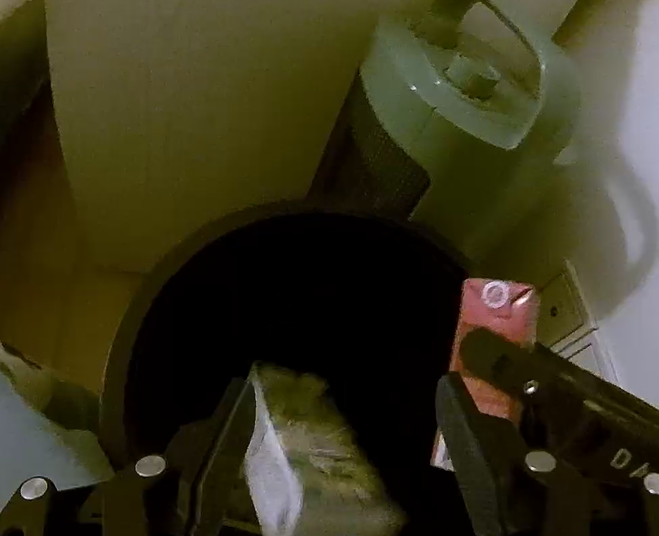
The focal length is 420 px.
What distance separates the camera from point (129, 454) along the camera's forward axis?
0.156 meters

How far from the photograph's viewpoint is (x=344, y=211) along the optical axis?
276mm

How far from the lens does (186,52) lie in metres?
0.378

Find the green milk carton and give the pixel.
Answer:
[315,477]

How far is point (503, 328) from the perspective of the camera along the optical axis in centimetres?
16.9

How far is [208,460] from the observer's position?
7.9 centimetres

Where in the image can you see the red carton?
(498,315)

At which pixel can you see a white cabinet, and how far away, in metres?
(223, 34), 0.366 metres

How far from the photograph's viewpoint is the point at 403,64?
272 millimetres

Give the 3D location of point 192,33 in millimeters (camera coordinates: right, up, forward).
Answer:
(-142, 240, 359)

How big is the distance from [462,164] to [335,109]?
0.788 ft

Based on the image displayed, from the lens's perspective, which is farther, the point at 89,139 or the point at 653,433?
the point at 89,139

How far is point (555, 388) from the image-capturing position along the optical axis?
0.126 metres

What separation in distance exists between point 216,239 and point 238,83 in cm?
26.5

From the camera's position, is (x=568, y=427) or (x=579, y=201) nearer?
(x=568, y=427)

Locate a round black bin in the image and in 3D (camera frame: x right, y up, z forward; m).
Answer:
(134, 332), at (-0.098, -0.031, 0.189)

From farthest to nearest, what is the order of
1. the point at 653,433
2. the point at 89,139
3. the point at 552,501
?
the point at 89,139
the point at 653,433
the point at 552,501

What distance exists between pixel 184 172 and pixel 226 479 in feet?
1.669

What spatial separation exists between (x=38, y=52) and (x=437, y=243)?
92.5 cm

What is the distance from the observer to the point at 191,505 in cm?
6.7

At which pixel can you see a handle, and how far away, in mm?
(529, 37), 228 mm

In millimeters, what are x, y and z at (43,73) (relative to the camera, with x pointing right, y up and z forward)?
(-661, 449, 709)
